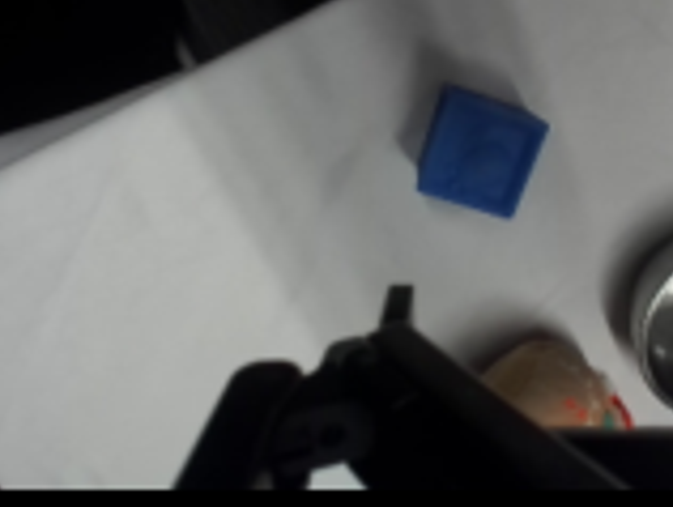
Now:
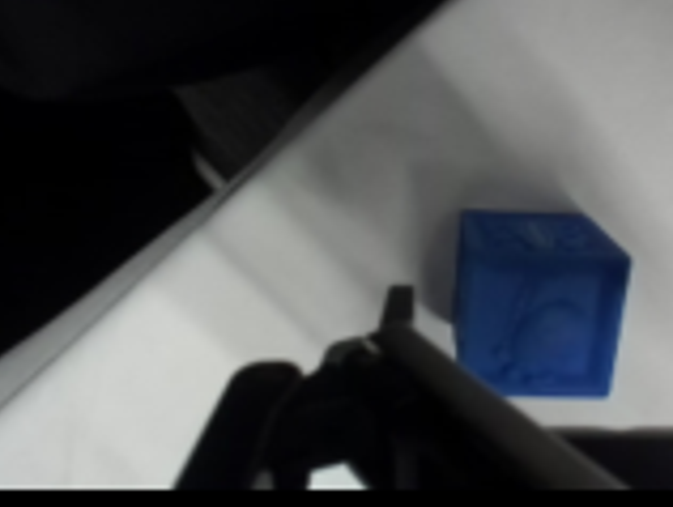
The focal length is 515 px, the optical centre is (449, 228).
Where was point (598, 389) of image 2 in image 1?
[506, 211]
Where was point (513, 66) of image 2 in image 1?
out of view
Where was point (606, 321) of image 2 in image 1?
[522, 166]
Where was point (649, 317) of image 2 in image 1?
[551, 196]
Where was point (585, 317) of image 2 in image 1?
[509, 159]
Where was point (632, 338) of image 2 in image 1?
[536, 209]
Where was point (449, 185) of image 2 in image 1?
[441, 63]
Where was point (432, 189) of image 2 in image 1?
[428, 63]
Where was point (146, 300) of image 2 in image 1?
[201, 88]
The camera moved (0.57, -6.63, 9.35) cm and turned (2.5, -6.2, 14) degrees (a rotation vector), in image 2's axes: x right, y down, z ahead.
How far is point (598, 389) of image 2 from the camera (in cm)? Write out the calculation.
Same point in image 1: (506, 211)
Lens distortion: small
Corrected for the turn = (506, 211) rotated by (-2.5, 6.2, -14) degrees = (559, 213)
Shift in y = 213 - 389 = -176 px
Pixels from centre = 213 - 228 = -15 px
Depth = (focal length * move down - pixels from centre * move ahead) / shift = (515 * (-6.63) - (-15) * 9.35) / (-176) = (-3414.45 - (-140.25)) / (-176) = -3274.2 / (-176) = 18.6 cm
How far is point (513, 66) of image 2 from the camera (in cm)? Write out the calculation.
Same point in image 1: out of view, so can't triangulate
Depth ≈ 20.1 cm
